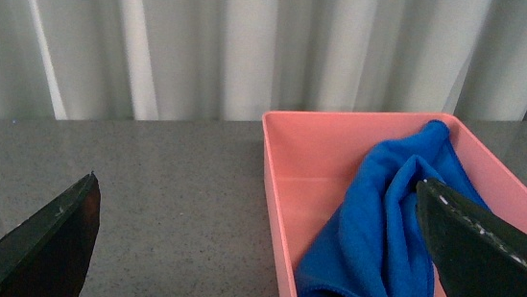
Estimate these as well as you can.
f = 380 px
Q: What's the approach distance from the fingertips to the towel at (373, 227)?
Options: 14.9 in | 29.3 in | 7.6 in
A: 7.6 in
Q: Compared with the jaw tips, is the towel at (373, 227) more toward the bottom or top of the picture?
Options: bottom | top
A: bottom
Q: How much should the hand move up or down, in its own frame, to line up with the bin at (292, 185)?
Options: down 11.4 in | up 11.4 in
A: down 11.4 in
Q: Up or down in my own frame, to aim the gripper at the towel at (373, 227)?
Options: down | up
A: down
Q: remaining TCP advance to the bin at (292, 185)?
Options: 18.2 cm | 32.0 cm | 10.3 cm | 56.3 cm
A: 32.0 cm
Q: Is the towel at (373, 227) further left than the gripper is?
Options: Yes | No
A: No
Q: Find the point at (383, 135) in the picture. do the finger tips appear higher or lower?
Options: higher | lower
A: lower
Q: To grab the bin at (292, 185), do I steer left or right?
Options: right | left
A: right
